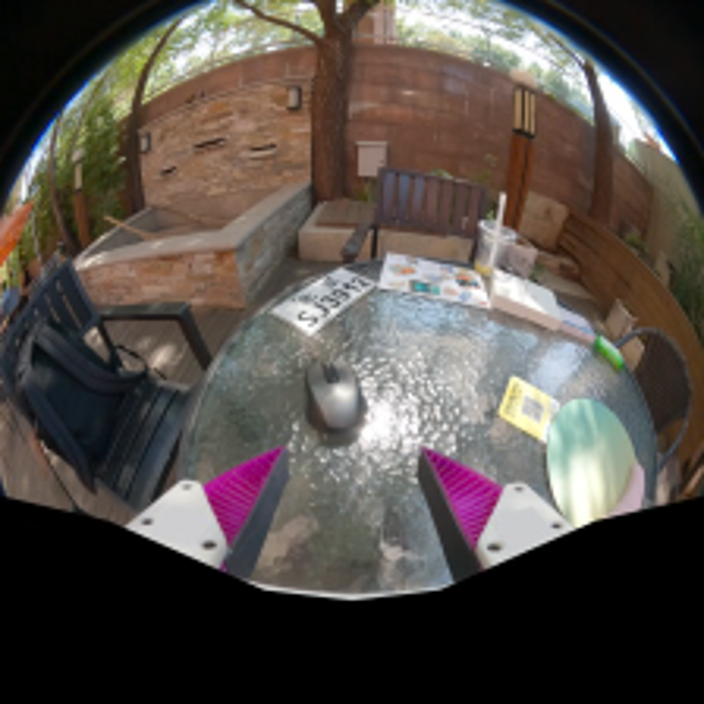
(1) Teleop here, how wide is the mouse so I can set the jaws (centimetres)?
Solution: Around 5.3 cm.
(2) Depth to the mouse, please. Give it in centimetres.
Solution: Around 26.4 cm.
